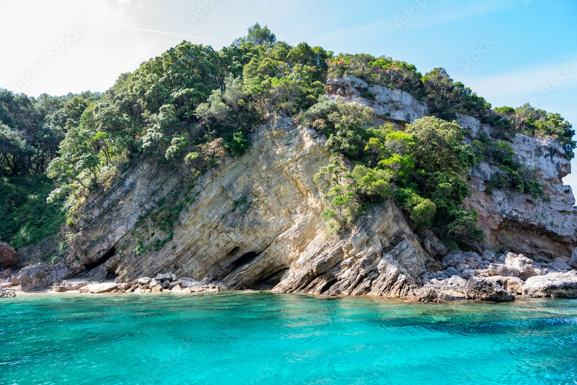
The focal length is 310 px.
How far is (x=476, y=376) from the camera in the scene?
7325mm

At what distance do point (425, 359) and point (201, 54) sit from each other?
33.3m

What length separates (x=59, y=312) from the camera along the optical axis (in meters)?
14.7

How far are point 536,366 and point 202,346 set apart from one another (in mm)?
8971

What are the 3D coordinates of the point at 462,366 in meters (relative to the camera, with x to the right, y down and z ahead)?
(4.37, 4.36, 7.92)

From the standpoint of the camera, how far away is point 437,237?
25153 mm

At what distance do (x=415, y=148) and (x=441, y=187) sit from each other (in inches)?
146

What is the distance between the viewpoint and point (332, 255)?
21295 mm

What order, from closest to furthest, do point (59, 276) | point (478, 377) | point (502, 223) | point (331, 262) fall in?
point (478, 377), point (331, 262), point (59, 276), point (502, 223)

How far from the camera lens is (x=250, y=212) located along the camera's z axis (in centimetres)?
2569

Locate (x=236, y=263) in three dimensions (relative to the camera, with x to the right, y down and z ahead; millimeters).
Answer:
(-4326, 5913, 26349)

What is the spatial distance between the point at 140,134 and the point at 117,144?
290 cm

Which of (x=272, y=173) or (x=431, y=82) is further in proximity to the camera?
(x=431, y=82)

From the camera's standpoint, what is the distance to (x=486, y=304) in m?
15.5

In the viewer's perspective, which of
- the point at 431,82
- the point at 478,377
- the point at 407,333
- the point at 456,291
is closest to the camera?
the point at 478,377

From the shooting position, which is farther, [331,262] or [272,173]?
[272,173]

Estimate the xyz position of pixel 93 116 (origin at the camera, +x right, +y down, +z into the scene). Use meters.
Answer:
(-18.56, -7.21, 29.92)

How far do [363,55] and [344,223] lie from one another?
26.9 m

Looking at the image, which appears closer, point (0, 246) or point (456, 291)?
point (456, 291)

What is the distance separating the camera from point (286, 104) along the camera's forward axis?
28.1 metres

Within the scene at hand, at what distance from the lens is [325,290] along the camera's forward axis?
68.7 feet

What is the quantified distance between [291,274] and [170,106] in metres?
19.0

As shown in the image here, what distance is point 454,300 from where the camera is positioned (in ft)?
54.7
